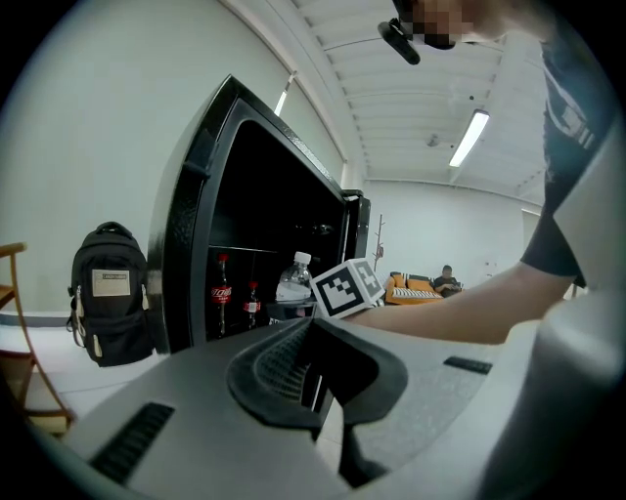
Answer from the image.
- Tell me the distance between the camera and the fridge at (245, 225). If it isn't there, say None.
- 18.8 in
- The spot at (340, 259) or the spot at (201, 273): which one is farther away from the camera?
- The spot at (340, 259)
